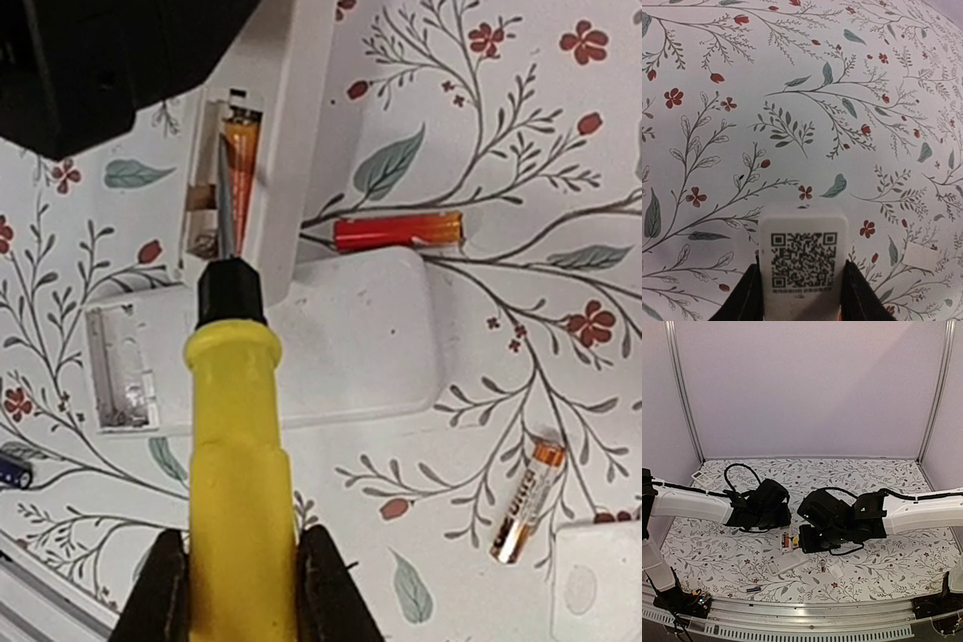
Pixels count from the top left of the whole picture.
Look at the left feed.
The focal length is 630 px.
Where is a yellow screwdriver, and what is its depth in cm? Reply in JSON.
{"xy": [236, 437], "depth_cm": 9.7}
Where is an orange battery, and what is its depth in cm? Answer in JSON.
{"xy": [247, 144], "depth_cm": 16.3}
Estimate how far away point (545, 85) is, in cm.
19.3
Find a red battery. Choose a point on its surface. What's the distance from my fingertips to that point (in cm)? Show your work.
Where the fingertips would meet: pixel (245, 553), depth ≈ 9.3 cm
Red battery: pixel (400, 232), depth ≈ 20.0 cm
Ahead = object depth - fingertip depth = 20.0 - 9.3 = 10.7 cm
Right of the fingertips ≈ 5.2 cm
Down from the fingertips ≈ -5.2 cm
Distance = √(ahead² + right² + down²) = √(10.7² + 5.2² + (-5.2)²) = 13.0 cm
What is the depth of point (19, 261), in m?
0.269
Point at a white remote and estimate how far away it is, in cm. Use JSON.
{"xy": [289, 105], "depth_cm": 15.8}
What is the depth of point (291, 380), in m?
0.200
